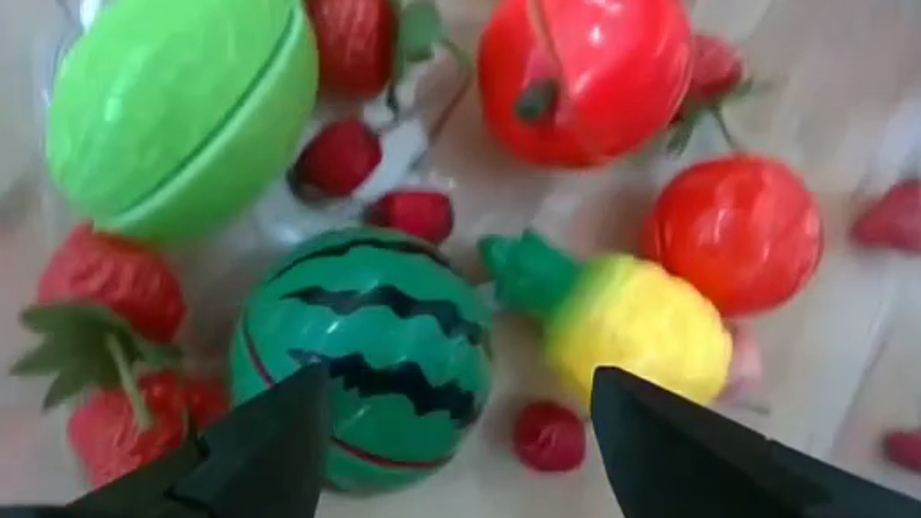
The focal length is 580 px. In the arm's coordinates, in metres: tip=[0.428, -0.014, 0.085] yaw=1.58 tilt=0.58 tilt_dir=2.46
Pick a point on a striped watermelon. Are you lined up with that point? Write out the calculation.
Striped watermelon: at (364, 307)
Spot straight below the gripper: (427, 383)
Error right in the picture ~ -0.014 m
Error up in the picture ~ 0.016 m
Picture right, in the arm's axes = (cos(yaw), sin(yaw)) = (cos(1.58), sin(1.58)) = (-0.009, 1.000)
Picture up, in the arm's axes = (-sin(yaw), cos(yaw)) = (-1.000, -0.009)
Move = error right * picture right + error up * picture up = -0.014 * (-0.009, 1.000) + 0.016 * (-1.000, -0.009) = (-0.016, -0.014) m
New position = tip + move = (0.428, -0.014) + (-0.016, -0.014) = (0.412, -0.028) m
Distance to move = sqrt((-0.016)**2 + (-0.014)**2) = 0.021 m
Lined up (within 0.02 m)? 0.021 >= 0.02, so no
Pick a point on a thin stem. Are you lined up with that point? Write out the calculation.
Thin stem: at (128, 382)
Spot straight below the gripper: (427, 383)
Error right in the picture ~ -0.061 m
Error up in the picture ~ 0.001 m
Picture right, in the arm's axes = (cos(yaw), sin(yaw)) = (cos(1.58), sin(1.58)) = (-0.009, 1.000)
Picture up, in the arm's axes = (-sin(yaw), cos(yaw)) = (-1.000, -0.009)
Move = error right * picture right + error up * picture up = -0.061 * (-0.009, 1.000) + 0.001 * (-1.000, -0.009) = (0.000, -0.061) m
New position = tip + move = (0.428, -0.014) + (0.000, -0.061) = (0.428, -0.075) m
Distance to move = sqrt(0.000**2 + (-0.061)**2) = 0.061 m
Lined up (within 0.02 m)? 0.061 >= 0.02, so no
